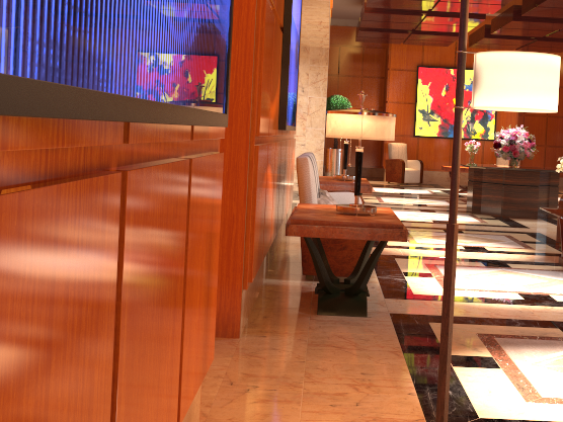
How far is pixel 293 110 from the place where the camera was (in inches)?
312

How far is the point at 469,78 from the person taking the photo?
21.4m

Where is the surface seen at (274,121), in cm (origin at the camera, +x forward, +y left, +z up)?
(620, 4, 62)

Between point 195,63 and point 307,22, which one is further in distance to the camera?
point 307,22

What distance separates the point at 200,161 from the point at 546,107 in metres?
1.19

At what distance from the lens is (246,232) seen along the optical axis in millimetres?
4882

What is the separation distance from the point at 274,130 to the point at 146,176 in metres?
4.41

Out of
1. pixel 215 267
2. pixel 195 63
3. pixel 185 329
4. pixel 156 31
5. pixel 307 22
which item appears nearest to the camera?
pixel 156 31

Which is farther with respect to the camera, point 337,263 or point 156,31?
point 337,263

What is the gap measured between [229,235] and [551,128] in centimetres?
2033

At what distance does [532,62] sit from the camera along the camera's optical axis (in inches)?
115

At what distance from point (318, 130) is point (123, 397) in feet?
50.6

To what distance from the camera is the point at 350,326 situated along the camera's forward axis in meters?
5.30

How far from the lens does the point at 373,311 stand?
18.9ft

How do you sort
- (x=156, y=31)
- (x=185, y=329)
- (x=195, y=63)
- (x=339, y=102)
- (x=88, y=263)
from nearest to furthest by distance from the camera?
1. (x=88, y=263)
2. (x=156, y=31)
3. (x=195, y=63)
4. (x=185, y=329)
5. (x=339, y=102)

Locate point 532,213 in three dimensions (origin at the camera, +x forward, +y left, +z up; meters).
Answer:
(13.11, -3.71, -0.03)

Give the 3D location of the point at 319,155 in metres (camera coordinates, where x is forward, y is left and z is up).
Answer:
(17.09, -0.73, 1.06)

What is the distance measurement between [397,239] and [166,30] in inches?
147

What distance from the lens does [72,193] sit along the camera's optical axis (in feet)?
4.40

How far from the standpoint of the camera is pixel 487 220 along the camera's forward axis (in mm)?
12647

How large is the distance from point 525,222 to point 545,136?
1182 centimetres

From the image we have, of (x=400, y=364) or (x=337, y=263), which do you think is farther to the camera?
(x=337, y=263)

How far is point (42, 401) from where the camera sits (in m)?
1.27
